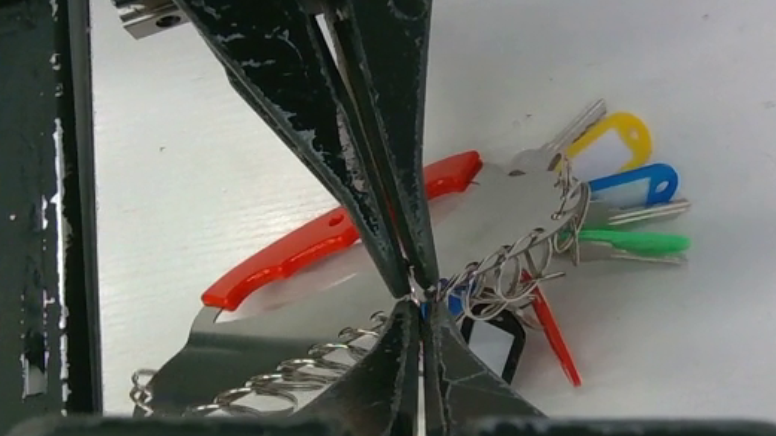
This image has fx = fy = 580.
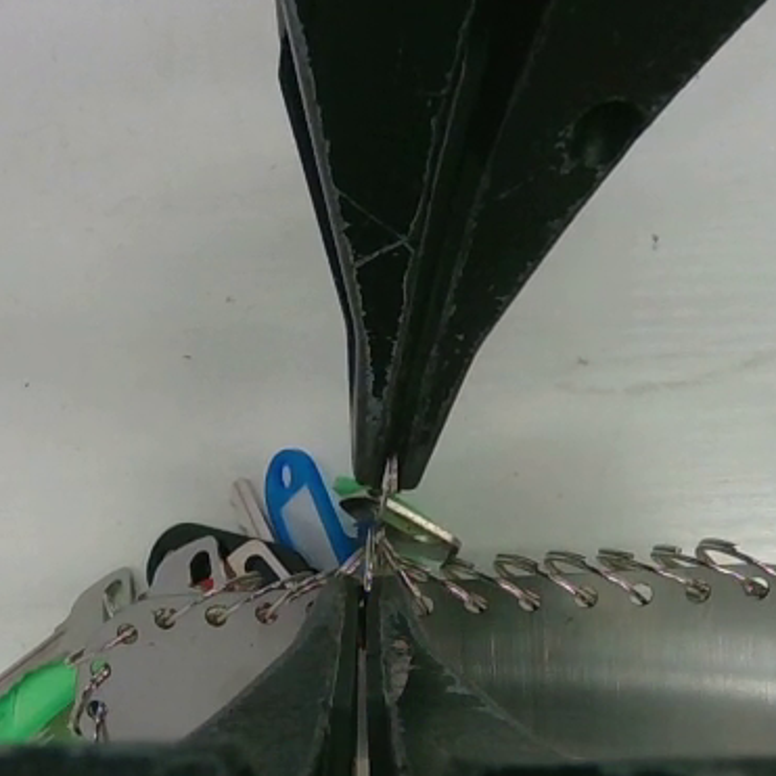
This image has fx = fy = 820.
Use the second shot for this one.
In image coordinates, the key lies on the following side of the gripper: left.
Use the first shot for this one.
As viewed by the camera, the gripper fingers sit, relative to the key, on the left.
